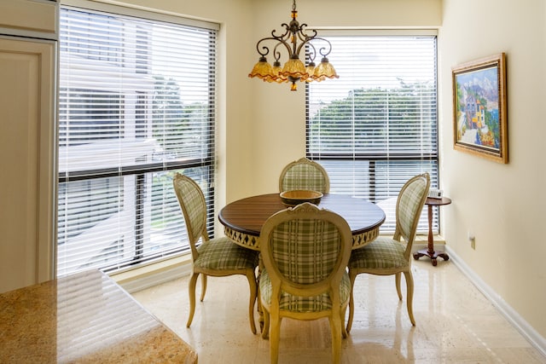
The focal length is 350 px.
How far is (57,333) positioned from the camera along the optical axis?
80 cm

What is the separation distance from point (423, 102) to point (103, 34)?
10.7 feet

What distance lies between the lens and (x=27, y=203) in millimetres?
1486

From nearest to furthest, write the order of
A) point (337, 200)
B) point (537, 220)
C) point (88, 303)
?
point (88, 303)
point (537, 220)
point (337, 200)

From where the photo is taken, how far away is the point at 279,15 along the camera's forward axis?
3.77 meters

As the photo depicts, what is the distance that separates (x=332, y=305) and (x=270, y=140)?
7.67ft

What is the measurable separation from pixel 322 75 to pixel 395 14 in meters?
2.06

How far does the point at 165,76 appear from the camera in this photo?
3.27 m

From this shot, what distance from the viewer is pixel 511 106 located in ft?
8.25

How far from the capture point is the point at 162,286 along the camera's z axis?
3.19m

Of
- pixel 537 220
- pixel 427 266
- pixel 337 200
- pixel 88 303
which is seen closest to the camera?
pixel 88 303

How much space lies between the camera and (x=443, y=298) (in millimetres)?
2865

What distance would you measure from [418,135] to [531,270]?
2.00 meters

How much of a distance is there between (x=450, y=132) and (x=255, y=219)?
8.24 feet

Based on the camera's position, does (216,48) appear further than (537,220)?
Yes

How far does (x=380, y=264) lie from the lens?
2.33 meters

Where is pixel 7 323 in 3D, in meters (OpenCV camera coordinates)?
(-0.63, 0.34, 0.84)

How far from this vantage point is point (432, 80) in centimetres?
393

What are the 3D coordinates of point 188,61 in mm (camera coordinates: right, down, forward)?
(-825, -1169, 3426)

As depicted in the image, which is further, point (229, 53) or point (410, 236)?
point (229, 53)

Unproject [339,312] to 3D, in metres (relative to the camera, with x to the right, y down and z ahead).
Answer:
(0.36, 0.70, 1.88)

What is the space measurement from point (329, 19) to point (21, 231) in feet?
11.2

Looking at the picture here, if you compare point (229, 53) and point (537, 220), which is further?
point (229, 53)
